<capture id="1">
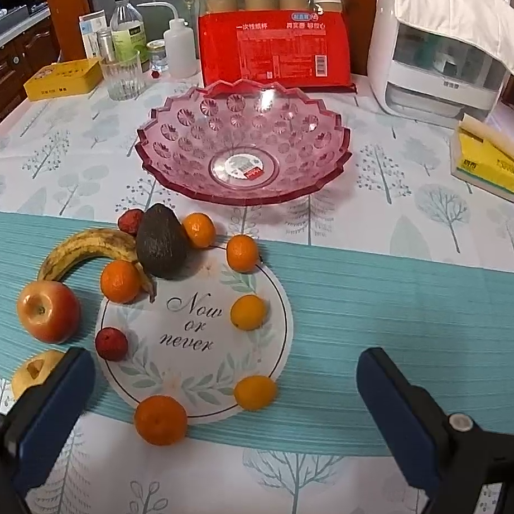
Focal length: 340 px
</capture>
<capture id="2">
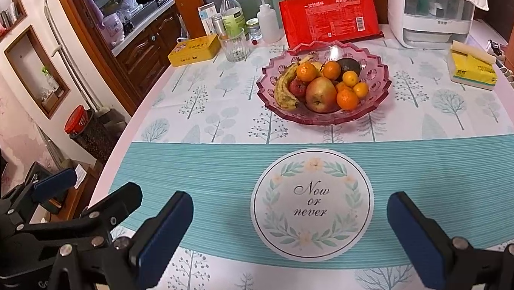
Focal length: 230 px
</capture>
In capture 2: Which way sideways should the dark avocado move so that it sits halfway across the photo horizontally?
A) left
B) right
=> A) left
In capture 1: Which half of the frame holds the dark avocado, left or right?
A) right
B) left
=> B) left
